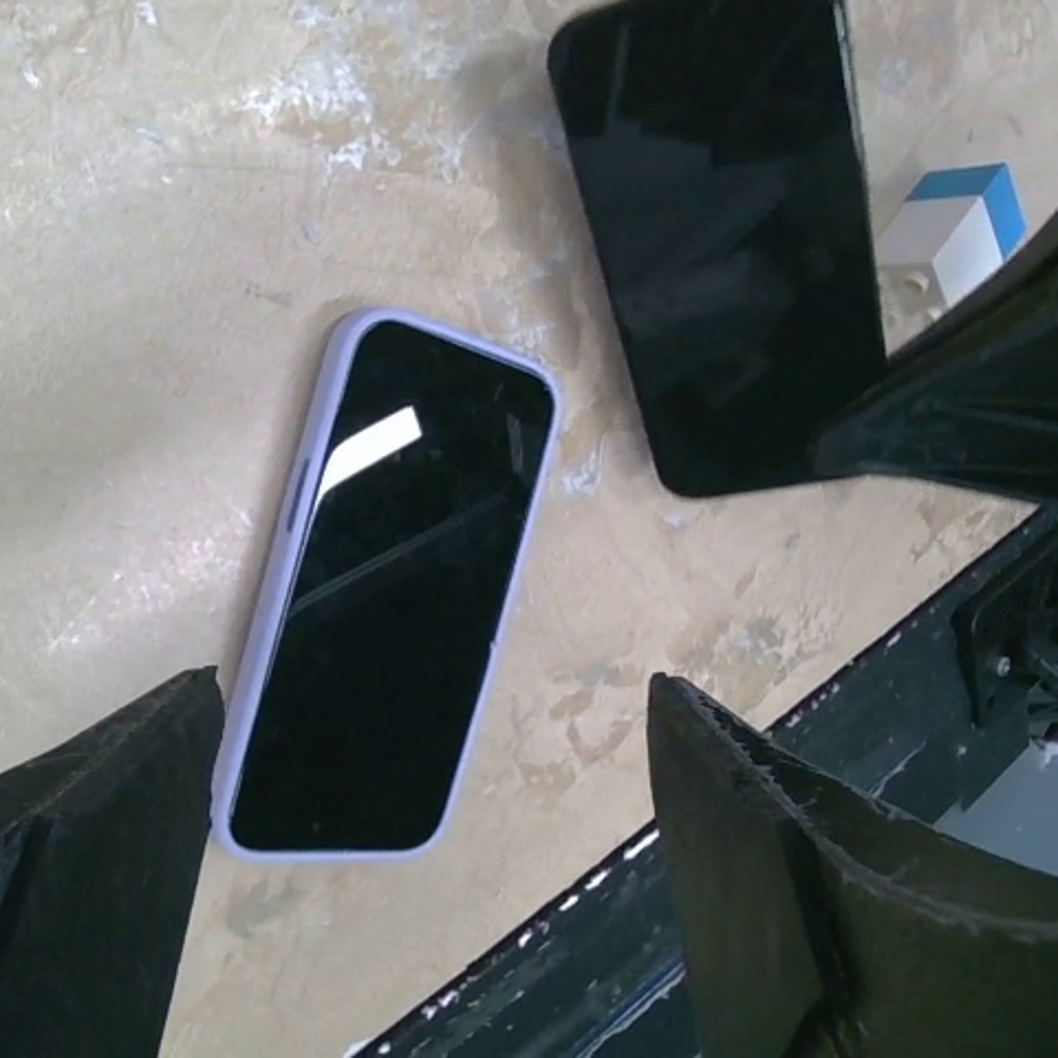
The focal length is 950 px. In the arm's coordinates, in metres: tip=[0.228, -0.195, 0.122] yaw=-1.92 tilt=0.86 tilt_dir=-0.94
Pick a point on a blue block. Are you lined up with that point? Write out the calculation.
Blue block: pixel (986, 181)
Spot straight below the gripper: (207, 569)
Error right in the picture ≈ 0.288 m
Error up in the picture ≈ 0.125 m
Picture right, in the arm's axes = (cos(yaw), sin(yaw)) = (cos(-1.92), sin(-1.92)) = (-0.342, -0.940)
Picture up, in the arm's axes = (-sin(yaw), cos(yaw)) = (0.940, -0.342)
Move = error right · picture right + error up · picture up = 0.288 · (-0.342, -0.940) + 0.125 · (0.940, -0.342) = (0.019, -0.313) m
New position = tip + move = (0.228, -0.195) + (0.019, -0.313) = (0.247, -0.508) m
Distance to move = √(0.019² + (-0.313)²) = 0.314 m
Lined up (within 0.02 m)? 0.314 ≥ 0.02, so no
